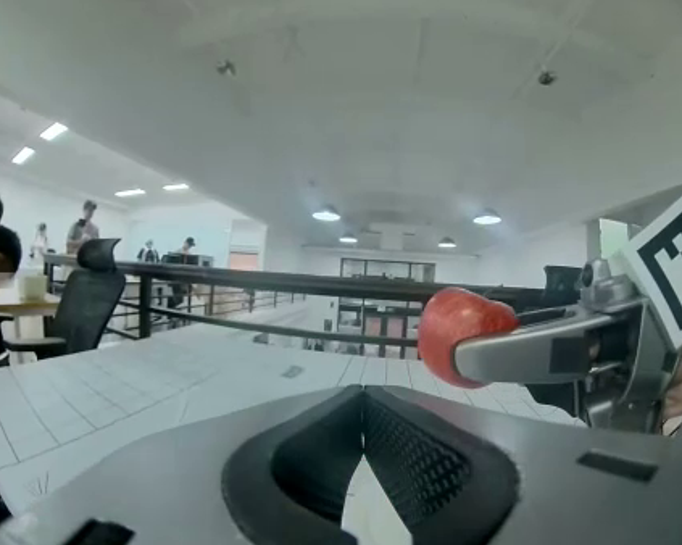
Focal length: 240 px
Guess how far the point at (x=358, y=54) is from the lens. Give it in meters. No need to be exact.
Approximately 2.1 metres.
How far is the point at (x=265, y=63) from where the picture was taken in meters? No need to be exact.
Somewhere near 2.3 metres.
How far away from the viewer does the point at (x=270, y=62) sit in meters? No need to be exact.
About 2.2 metres.
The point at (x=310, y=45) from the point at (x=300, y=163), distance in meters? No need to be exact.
Just about 2.3 metres.
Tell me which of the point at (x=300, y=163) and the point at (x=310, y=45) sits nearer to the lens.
I'd say the point at (x=310, y=45).
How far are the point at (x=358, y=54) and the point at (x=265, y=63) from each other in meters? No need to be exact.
The distance is about 1.1 metres.
